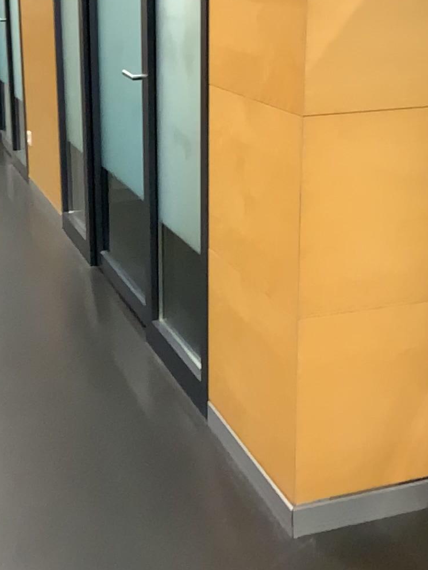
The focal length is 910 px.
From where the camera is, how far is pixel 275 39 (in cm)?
207

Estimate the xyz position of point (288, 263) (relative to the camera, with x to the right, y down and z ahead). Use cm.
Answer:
(18, -5, 220)

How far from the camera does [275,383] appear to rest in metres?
2.31

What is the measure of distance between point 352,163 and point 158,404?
1.24 m

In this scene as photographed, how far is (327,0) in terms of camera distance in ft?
6.57

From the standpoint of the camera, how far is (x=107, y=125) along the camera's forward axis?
393cm

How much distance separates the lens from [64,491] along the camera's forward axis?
2.59 meters

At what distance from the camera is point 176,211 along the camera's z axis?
3.13 metres

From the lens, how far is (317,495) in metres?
2.44

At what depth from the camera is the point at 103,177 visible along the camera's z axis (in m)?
4.09

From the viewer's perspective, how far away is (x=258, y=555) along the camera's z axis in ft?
7.74

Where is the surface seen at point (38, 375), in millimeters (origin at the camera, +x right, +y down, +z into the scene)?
(-621, 317, 3248)

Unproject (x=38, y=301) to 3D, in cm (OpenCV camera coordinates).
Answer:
(-75, 7, 388)

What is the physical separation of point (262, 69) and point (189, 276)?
107 centimetres
